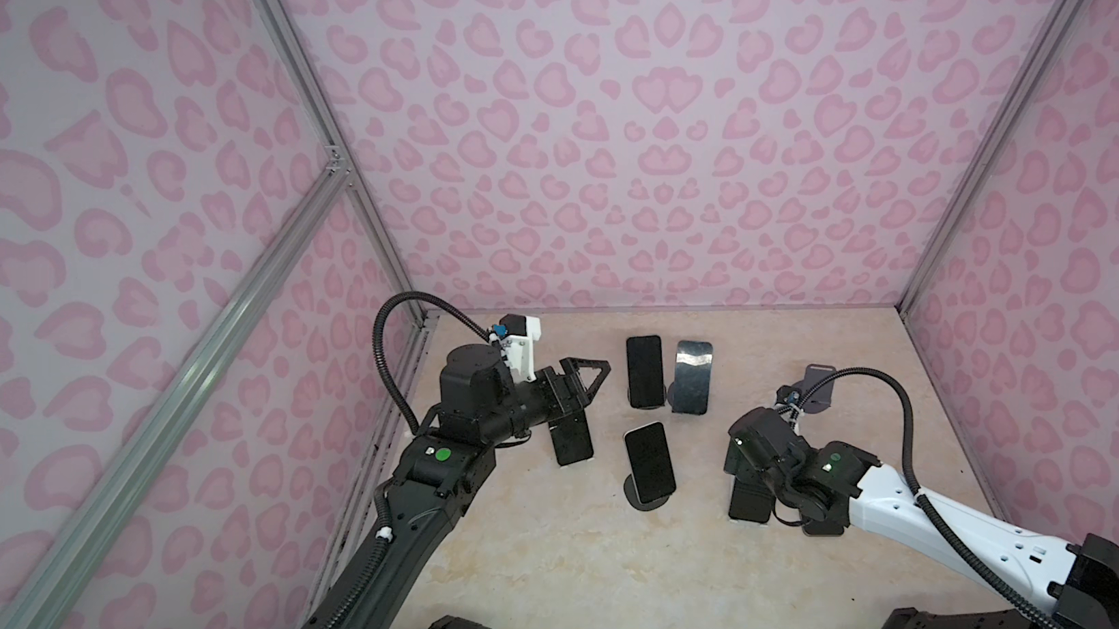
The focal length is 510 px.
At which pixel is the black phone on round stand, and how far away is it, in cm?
(647, 447), 83.7 cm
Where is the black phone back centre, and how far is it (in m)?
(645, 356), 0.995 m
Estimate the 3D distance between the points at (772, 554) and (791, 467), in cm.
33.5
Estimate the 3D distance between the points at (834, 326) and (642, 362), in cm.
51.0
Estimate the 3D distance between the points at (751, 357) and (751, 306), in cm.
17.0
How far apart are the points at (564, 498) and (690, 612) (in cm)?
28.9
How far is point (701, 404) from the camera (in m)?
1.02
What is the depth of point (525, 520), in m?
0.91
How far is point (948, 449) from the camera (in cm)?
100.2
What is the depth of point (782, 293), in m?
1.24
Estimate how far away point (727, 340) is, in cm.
117.3
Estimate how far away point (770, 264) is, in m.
1.17
